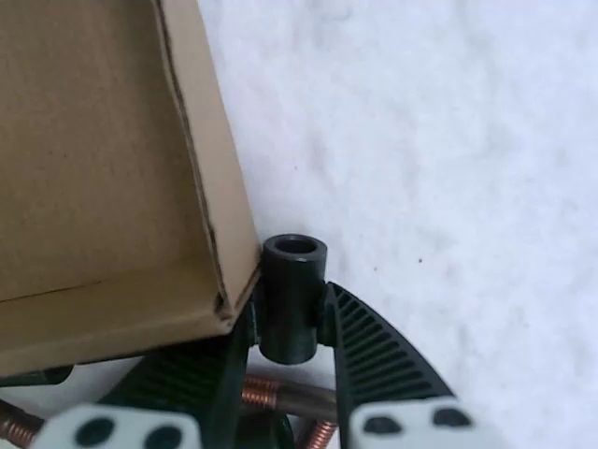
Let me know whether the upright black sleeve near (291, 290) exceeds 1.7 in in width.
No.
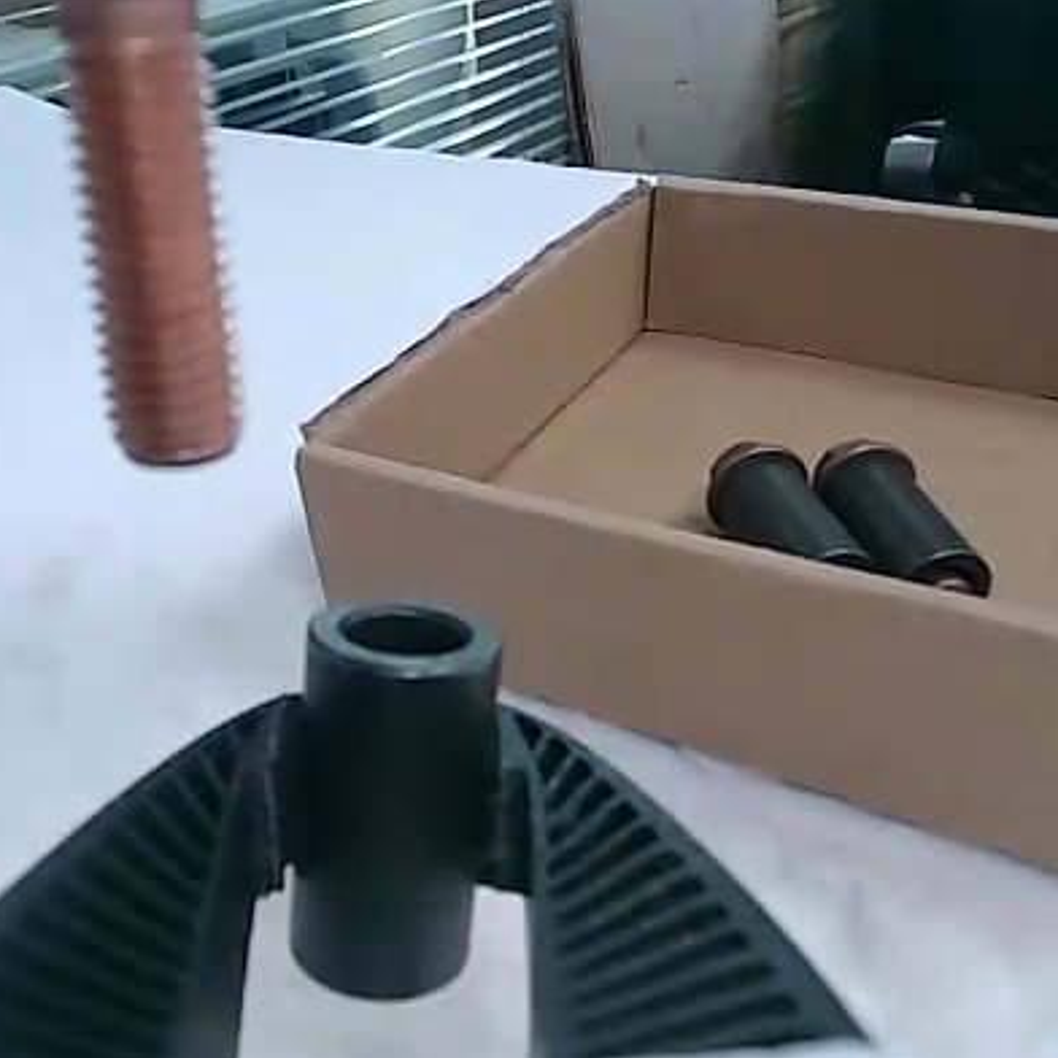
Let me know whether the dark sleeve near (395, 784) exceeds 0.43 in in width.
Yes.
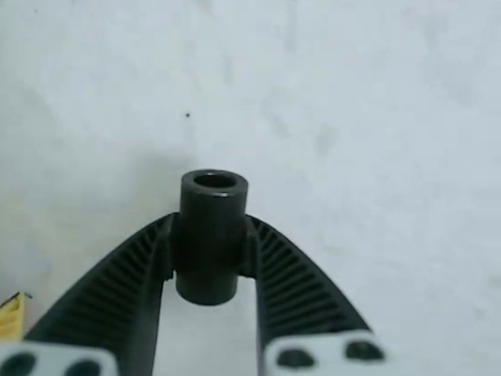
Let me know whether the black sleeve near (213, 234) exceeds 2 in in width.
No.
